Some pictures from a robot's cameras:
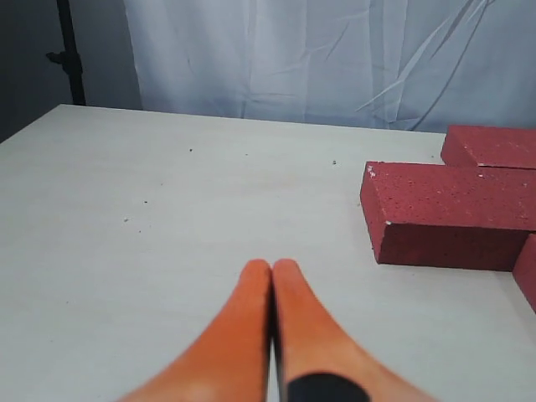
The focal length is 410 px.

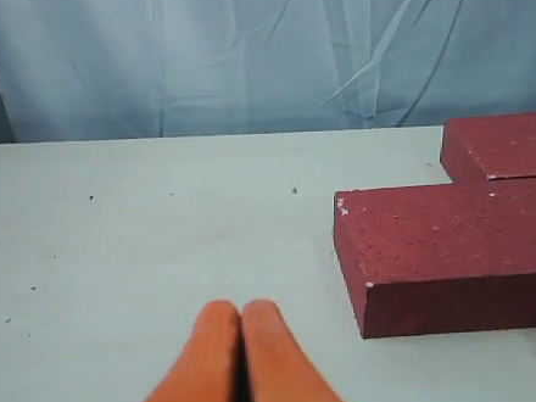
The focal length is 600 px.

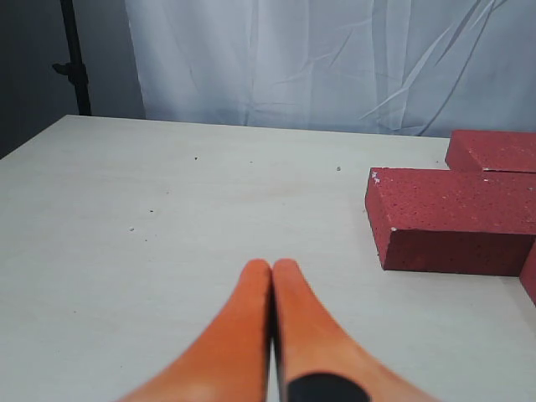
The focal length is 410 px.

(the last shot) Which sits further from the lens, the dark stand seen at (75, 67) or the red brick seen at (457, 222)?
dark stand

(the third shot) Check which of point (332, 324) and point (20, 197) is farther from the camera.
point (20, 197)

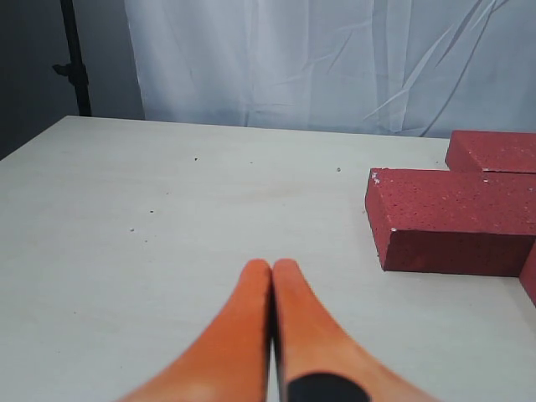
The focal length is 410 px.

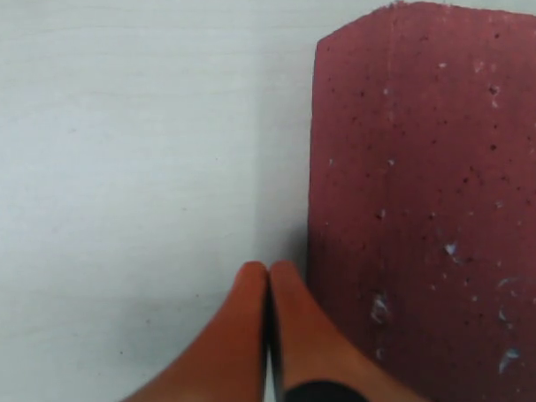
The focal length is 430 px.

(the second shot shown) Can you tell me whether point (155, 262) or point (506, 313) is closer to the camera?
point (506, 313)

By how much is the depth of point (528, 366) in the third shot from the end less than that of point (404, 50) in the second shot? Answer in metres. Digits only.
0.398

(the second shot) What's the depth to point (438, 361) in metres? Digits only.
0.414

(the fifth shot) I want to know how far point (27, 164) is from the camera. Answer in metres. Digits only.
0.131

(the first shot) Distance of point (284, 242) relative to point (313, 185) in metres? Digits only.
0.122

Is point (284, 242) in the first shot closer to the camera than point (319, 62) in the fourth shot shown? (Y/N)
Y

